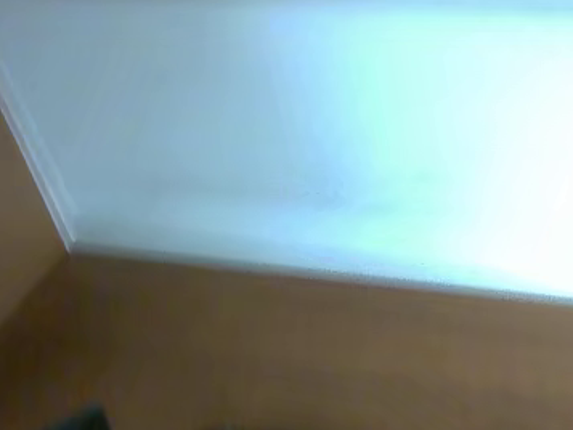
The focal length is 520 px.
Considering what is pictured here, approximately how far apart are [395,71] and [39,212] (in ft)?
1.674

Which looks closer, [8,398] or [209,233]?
[8,398]

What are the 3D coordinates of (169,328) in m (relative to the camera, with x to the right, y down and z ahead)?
(-0.139, 0.138, 0.657)

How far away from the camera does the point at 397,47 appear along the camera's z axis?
497mm

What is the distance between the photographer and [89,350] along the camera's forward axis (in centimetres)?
64.5

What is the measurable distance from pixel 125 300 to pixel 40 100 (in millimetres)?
260

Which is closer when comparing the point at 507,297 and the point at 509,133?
the point at 509,133

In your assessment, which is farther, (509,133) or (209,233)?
(209,233)

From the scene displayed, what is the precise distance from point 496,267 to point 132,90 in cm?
48.0

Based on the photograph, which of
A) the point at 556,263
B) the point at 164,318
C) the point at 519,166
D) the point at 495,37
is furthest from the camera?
the point at 164,318

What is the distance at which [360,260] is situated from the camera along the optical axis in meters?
0.684

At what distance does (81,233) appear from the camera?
806 mm

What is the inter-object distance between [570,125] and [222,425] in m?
0.469

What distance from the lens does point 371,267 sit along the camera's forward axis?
0.679 metres

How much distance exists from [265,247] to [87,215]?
262 millimetres

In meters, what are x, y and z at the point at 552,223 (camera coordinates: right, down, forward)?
(0.307, 0.009, 0.561)

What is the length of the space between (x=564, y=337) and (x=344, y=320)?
26.2cm

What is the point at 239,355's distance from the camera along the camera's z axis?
610 millimetres

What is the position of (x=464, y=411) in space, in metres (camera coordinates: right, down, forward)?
(0.186, 0.206, 0.513)

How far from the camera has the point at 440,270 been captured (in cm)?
65.4

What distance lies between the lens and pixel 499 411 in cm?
50.6

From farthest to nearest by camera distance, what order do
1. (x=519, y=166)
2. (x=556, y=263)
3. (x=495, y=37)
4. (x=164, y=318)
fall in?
(x=164, y=318) > (x=556, y=263) > (x=519, y=166) > (x=495, y=37)

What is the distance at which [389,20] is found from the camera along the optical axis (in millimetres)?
484
